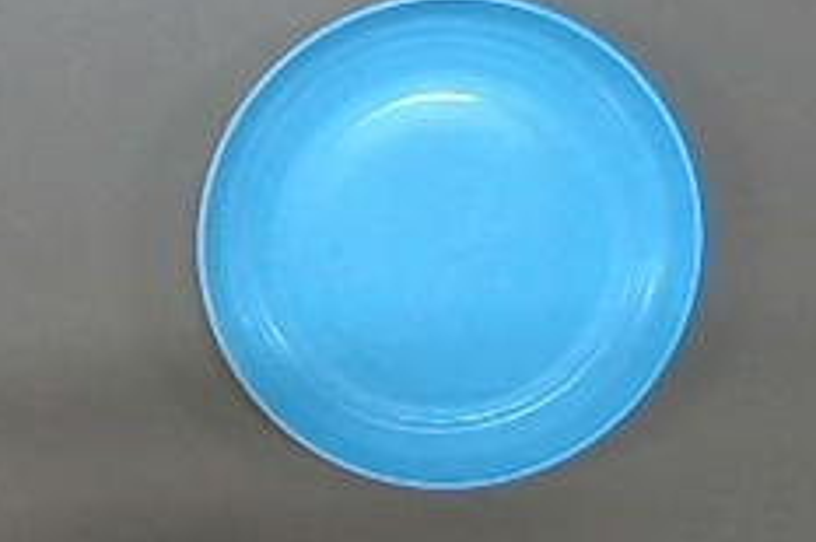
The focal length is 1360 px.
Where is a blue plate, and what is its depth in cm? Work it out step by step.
Position in the image: (450, 236)
Edges: (272, 418), (626, 65)
Apparent size = sqrt((626 - 272)^2 + (418 - 65)^2) = 500 px
Real size ≈ 19.6 cm
Distance from the camera = focal length * real size / apparent size = 1360 * 19.6 / 500 = 53.3 cm
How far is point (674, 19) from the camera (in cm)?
54.2
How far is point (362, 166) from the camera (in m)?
0.55
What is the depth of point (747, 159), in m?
0.55
